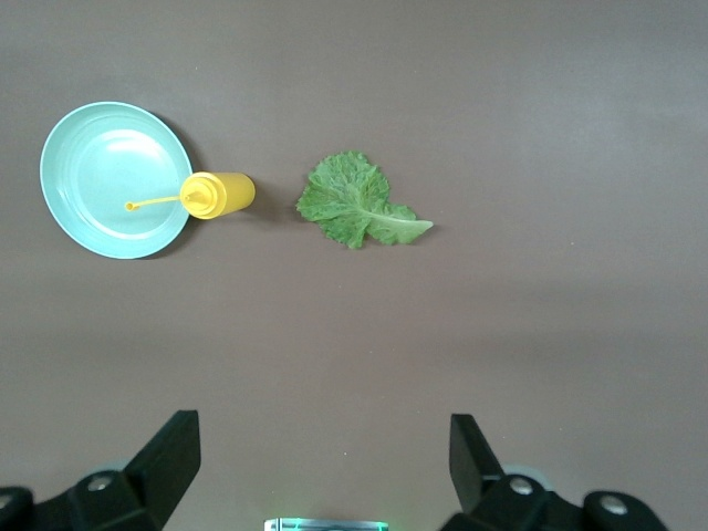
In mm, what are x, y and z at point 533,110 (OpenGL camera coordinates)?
(228, 203, -547)

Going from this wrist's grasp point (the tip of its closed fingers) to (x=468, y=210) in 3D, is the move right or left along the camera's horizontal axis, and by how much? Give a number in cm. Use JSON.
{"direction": "right", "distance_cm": 16.1}

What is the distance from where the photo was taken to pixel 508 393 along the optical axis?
2.062 ft

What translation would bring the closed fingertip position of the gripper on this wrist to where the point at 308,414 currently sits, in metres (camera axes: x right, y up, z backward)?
(-0.062, -0.160, -0.477)

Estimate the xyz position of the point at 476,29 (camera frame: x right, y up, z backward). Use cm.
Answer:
(14.9, 29.7, -52.9)

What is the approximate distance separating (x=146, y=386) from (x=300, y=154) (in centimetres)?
41.1

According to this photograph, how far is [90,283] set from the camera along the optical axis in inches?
23.75

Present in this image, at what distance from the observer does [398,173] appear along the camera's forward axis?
1.860 ft

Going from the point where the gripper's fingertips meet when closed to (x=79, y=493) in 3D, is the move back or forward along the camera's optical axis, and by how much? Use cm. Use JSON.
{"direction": "back", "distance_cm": 6.2}

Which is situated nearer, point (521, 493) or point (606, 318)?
point (521, 493)

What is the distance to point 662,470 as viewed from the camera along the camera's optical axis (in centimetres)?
65.1

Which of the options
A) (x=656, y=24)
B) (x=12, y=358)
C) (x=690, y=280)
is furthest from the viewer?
(x=12, y=358)

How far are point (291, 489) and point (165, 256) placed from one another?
0.406m

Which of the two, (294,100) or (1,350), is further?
(1,350)

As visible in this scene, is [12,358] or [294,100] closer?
[294,100]

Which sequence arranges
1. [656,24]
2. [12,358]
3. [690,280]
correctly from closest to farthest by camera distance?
[656,24] < [690,280] < [12,358]

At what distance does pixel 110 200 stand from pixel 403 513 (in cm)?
63.7

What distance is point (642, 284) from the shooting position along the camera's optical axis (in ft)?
1.943

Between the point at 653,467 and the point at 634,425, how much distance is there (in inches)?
3.16

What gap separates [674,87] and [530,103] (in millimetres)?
182

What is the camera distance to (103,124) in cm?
54.7

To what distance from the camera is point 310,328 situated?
61.3 cm

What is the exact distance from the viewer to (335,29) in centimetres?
53.1

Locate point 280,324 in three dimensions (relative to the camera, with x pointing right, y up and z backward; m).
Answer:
(-0.109, -0.082, -0.612)

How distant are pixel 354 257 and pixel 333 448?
0.299 metres

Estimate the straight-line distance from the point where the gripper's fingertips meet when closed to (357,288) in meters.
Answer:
0.437

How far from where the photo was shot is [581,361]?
0.617 m
